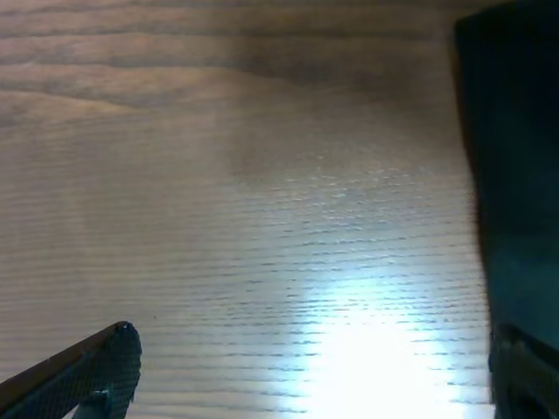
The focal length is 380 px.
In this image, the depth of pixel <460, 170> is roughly 178mm.
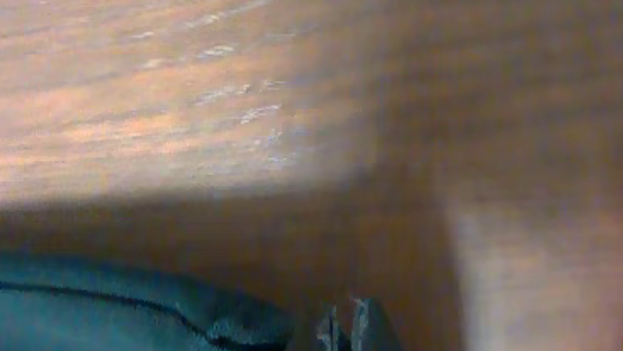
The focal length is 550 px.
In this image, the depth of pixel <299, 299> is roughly 149mm.
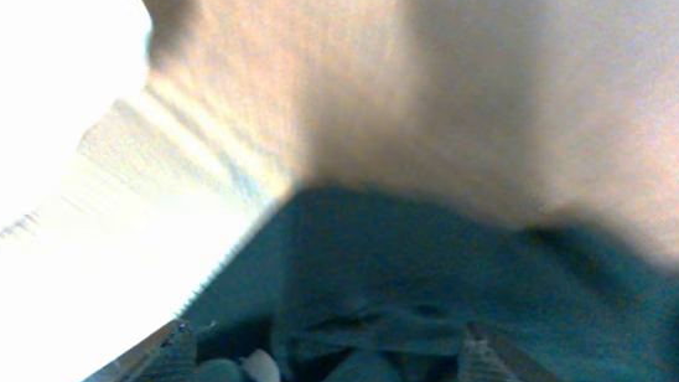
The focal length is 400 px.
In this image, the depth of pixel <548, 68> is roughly 199mm.
